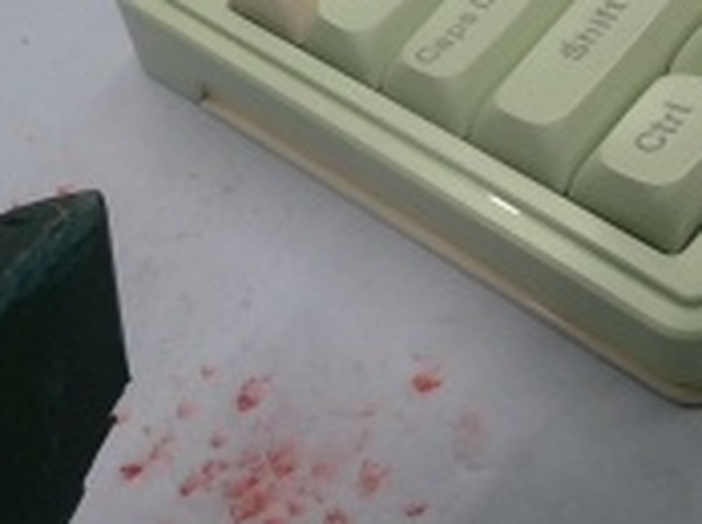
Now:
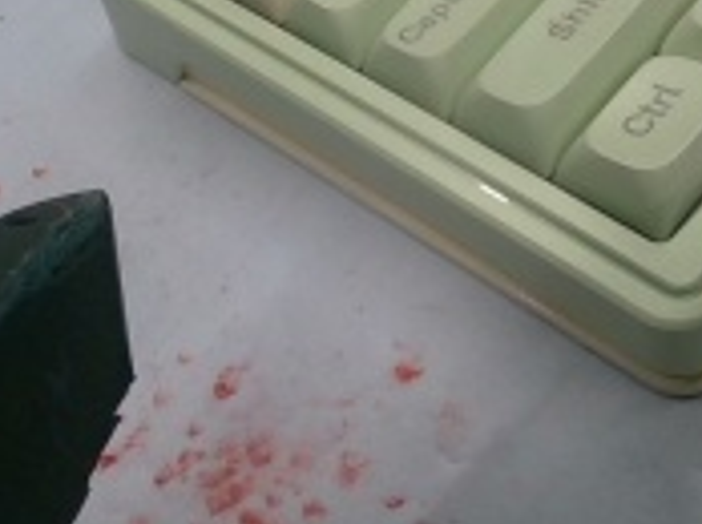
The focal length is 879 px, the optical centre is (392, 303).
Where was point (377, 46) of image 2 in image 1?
[394, 66]
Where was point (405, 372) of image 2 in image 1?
[424, 383]
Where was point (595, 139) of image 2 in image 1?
[608, 155]
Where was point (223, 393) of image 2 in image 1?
[246, 404]
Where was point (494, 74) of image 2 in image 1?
[509, 93]
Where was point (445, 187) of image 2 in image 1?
[462, 202]
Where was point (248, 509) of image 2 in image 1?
[271, 518]
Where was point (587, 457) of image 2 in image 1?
[602, 465]
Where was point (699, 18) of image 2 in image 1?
out of view
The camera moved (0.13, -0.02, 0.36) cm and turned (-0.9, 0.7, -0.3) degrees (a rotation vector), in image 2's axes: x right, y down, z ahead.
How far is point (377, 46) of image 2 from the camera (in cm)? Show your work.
In image 1: (394, 66)
Lens distortion: small
With the camera's turn undone = (394, 66) rotated by (0.9, -0.7, 0.3) degrees = (385, 51)
Shift in x = 385 - 377 = 8 px, too small to triangulate
Depth by eye ≈ 13.3 cm
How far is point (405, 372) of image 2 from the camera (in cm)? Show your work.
In image 1: (424, 383)
Lens distortion: small
With the camera's turn undone = (424, 383) rotated by (0.9, -0.7, 0.3) degrees = (413, 369)
Shift in x = 413 - 405 = 8 px, too small to triangulate
Depth by eye ≈ 14.0 cm
